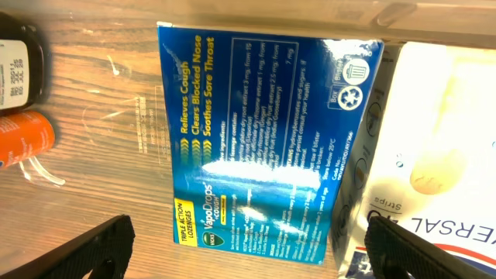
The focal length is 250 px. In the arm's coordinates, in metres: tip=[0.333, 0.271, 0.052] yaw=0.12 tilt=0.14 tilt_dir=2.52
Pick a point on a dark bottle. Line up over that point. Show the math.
Dark bottle: at (23, 62)
Spot straight below the gripper: (250, 200)
Gap right in the image ≈ -0.125 m
Gap up in the image ≈ 0.059 m
Image right, in the arm's axes = (cos(yaw), sin(yaw)) = (cos(0.12), sin(0.12)) = (0.993, 0.120)
Image up, in the arm's axes = (-sin(yaw), cos(yaw)) = (-0.120, 0.993)
Move = gap right × image right + gap up × image up = -0.125 × (0.993, 0.120) + 0.059 × (-0.120, 0.993) = (-0.131, 0.044) m
Goal = tip + move = (0.333, 0.271) + (-0.131, 0.044) = (0.202, 0.315) m
Distance to move = √((-0.131)² + 0.044²) = 0.138 m
Lined up before moving (within 0.02 m)? 0.138 ≥ 0.02, so no
